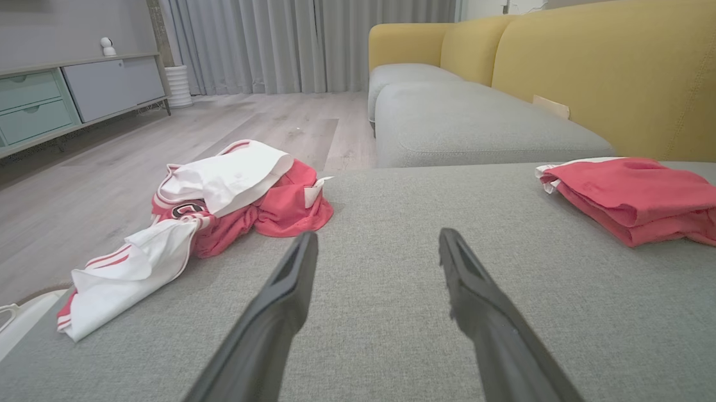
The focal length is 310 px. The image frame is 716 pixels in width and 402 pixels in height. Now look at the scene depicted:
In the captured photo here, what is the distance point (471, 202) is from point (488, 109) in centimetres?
66.4

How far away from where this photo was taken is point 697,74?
575 mm

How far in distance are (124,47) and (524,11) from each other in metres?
3.15

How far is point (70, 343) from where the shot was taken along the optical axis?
245 mm

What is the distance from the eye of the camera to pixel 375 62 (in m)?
2.84

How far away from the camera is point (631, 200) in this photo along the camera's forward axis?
0.912 feet

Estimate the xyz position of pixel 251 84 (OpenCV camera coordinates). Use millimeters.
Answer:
(-1239, -1370, 3770)

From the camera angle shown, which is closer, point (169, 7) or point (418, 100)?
point (418, 100)

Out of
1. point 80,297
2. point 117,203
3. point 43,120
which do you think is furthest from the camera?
point 43,120

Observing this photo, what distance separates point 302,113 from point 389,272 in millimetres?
2639

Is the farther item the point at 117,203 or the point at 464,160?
the point at 117,203

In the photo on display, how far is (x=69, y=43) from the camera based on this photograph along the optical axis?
7.334 feet

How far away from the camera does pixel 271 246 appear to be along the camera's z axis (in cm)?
32.6

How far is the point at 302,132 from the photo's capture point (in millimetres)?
2199

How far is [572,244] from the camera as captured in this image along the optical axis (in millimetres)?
294

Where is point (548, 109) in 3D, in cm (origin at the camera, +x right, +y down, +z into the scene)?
(68.6, -33.1, 109.0)

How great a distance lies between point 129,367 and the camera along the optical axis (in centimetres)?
22.1

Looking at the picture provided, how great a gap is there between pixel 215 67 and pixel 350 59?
61.03 inches

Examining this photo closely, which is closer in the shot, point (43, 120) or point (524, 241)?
point (524, 241)

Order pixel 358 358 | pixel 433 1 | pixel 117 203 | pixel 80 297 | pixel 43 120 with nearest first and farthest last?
1. pixel 358 358
2. pixel 80 297
3. pixel 117 203
4. pixel 43 120
5. pixel 433 1

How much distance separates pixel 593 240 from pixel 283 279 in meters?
0.33

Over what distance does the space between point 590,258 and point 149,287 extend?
399mm

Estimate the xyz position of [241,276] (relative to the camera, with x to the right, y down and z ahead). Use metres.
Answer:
(-0.106, 0.070, 0.291)
